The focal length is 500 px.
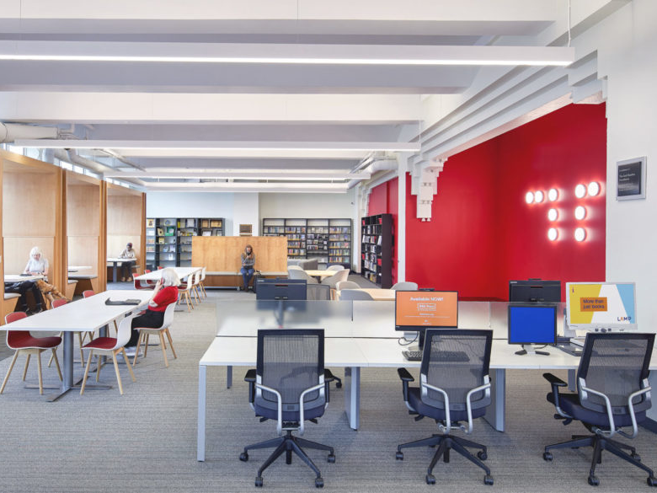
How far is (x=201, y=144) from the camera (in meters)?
7.45

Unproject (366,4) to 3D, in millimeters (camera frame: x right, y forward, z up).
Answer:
(353, 4728, 2263)

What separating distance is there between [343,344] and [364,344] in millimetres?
193

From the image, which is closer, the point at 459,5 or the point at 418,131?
the point at 459,5

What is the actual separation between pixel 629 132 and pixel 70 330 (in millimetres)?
5501

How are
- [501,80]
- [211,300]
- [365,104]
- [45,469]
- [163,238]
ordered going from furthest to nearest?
[163,238]
[211,300]
[365,104]
[501,80]
[45,469]

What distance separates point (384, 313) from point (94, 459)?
2932 mm

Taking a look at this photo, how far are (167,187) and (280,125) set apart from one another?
21.1 feet

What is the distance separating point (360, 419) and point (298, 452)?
47.8 inches

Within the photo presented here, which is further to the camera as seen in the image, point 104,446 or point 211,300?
point 211,300

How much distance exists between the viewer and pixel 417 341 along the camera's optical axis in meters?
4.71

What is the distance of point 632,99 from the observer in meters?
4.46

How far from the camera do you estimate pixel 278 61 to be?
3.93 metres

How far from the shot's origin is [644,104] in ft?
14.2

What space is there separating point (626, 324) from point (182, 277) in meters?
8.98

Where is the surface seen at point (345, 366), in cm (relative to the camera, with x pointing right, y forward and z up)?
(13, 386, -91)

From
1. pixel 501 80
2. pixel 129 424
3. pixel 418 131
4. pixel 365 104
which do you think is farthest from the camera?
pixel 418 131

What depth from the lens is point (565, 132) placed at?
28.2ft

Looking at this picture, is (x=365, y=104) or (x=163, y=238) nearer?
(x=365, y=104)

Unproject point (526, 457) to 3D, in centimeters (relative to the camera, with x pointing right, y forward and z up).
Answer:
(149, 386, -159)

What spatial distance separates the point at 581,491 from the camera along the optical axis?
11.0 ft

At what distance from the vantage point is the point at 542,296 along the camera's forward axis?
210 inches

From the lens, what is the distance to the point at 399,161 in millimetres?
11538
